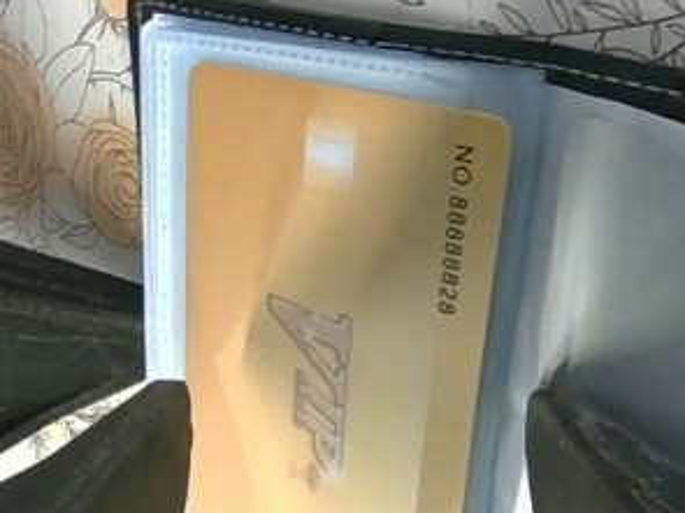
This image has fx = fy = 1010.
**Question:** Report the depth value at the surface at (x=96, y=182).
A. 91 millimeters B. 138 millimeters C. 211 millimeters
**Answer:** C.

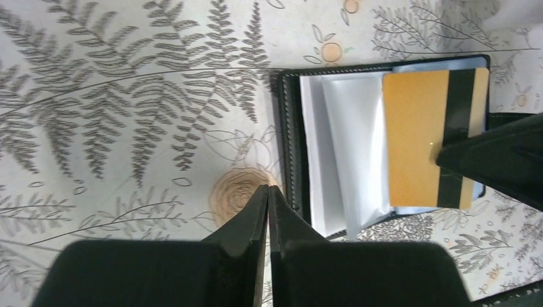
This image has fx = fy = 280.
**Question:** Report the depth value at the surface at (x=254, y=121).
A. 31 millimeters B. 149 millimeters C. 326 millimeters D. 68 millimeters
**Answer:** B.

